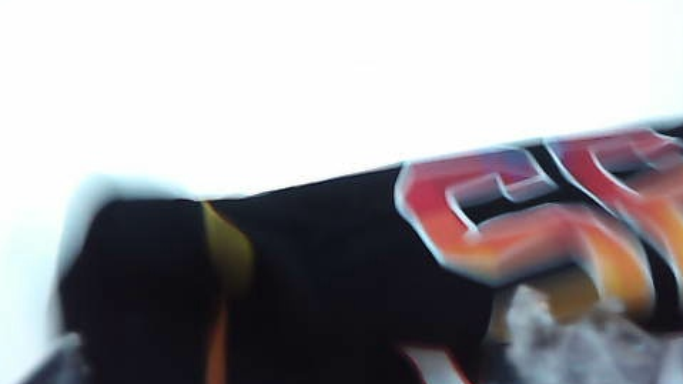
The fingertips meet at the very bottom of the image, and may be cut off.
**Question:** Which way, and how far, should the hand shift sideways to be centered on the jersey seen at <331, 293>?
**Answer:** Right by 4 mm.

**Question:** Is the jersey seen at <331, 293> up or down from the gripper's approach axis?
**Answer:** Down.

